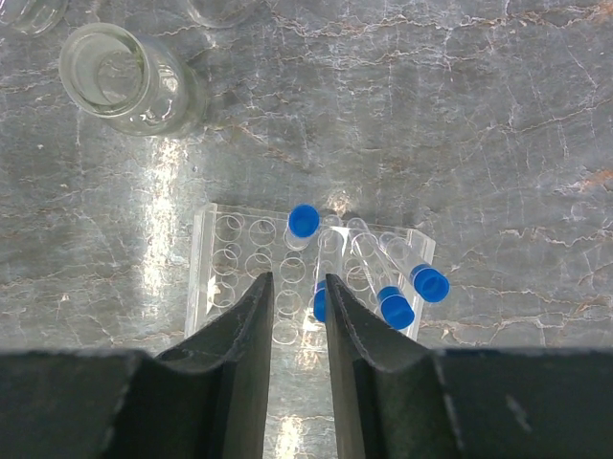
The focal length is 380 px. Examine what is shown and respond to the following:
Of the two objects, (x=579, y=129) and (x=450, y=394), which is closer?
(x=450, y=394)

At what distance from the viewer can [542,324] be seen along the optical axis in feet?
0.834

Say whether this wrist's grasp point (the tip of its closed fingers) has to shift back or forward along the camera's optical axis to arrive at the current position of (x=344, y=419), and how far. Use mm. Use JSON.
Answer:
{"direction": "back", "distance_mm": 65}

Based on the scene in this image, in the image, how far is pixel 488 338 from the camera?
10.05 inches

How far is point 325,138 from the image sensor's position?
226 mm

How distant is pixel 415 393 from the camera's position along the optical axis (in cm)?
4.3

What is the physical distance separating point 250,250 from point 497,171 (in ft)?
0.535

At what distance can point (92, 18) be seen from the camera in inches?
8.27

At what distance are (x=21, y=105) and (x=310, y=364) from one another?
0.791ft

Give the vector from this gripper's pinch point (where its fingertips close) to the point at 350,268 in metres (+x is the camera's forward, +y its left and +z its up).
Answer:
(0.094, -0.031, -0.004)

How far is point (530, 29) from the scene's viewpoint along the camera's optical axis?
21.7cm

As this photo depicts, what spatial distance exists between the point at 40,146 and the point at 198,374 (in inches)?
9.51

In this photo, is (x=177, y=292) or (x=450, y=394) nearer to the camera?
(x=450, y=394)

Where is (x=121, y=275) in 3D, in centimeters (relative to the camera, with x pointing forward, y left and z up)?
(24.0, 11.8, -2.9)

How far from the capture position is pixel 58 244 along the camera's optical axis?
23.5cm

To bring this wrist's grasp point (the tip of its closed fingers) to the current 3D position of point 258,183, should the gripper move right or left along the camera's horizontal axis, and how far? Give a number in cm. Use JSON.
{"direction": "left", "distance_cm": 2.7}

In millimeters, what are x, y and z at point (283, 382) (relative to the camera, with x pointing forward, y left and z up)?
(258, 15, -105)

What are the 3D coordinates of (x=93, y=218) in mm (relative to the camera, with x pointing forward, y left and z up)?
(232, 132, 7)

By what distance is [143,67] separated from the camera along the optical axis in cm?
14.4

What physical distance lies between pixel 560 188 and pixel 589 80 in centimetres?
6.6

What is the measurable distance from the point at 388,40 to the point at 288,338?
0.642ft

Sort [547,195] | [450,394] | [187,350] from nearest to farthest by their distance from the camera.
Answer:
[450,394]
[187,350]
[547,195]

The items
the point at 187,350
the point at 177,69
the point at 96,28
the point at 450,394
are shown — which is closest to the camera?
the point at 450,394

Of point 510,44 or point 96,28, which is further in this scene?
point 510,44

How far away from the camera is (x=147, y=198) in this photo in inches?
9.08

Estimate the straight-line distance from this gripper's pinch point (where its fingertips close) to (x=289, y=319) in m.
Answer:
0.107

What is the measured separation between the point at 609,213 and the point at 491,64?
12.5cm
